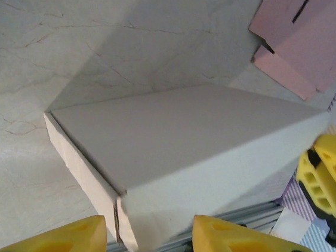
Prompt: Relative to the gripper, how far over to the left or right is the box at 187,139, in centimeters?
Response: right by 2.2 centimeters

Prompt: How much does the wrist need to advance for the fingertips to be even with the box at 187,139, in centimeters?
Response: 5.1 centimeters

